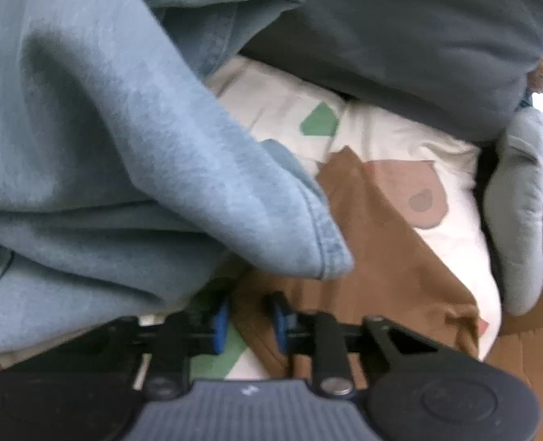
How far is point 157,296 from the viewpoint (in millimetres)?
124

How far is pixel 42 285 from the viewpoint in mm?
95

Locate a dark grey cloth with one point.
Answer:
(413,25)

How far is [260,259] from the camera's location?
0.099 meters

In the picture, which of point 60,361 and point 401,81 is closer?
point 60,361

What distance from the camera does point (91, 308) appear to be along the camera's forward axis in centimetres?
10.5

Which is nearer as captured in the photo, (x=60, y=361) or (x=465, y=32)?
(x=60, y=361)

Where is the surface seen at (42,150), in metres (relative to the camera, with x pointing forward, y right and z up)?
(0.066, -0.066, 0.021)

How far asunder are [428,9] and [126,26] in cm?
25.8

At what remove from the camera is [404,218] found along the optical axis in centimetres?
26.1

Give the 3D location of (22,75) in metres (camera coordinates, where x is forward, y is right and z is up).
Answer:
(0.051, -0.065, 0.040)

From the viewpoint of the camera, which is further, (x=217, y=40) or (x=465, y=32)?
(x=465, y=32)

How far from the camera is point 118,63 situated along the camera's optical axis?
0.058 metres

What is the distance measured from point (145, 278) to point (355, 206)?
175 mm

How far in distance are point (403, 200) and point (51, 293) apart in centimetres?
28.0

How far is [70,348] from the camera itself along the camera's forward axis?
0.067m

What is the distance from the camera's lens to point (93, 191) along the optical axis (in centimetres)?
8.0

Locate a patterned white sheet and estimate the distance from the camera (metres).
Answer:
(285,105), 0.252 metres

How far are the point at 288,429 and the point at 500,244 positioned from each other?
0.367 meters

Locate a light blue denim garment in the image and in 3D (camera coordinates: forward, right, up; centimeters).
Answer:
(91, 145), at (7.2, -5.1, 2.2)
